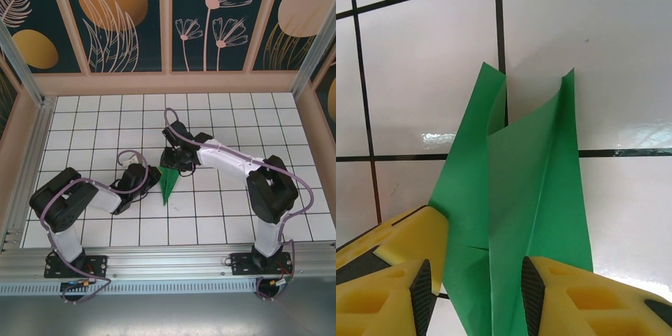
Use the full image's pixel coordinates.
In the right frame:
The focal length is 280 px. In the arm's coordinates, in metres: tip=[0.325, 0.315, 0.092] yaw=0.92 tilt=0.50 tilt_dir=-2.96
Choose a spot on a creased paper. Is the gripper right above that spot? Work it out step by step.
Creased paper: pixel (527, 180)
Where the gripper would land: (515, 222)
Error right in the image: about 0.007 m
Error up in the image: about 0.023 m
Image right, in the arm's axes = (cos(yaw), sin(yaw)) = (cos(0.92), sin(0.92)) = (0.606, 0.796)
Image up, in the arm's axes = (-sin(yaw), cos(yaw)) = (-0.796, 0.606)
Move = error right * image right + error up * image up = 0.007 * (0.606, 0.796) + 0.023 * (-0.796, 0.606) = (-0.014, 0.020) m
New position = tip + move = (0.325, 0.315) + (-0.014, 0.020) = (0.311, 0.335) m
Length of the move = sqrt((-0.014)^2 + 0.020^2) = 0.024 m
Lined up (within 0.02 m)? 0.024 >= 0.02, so no
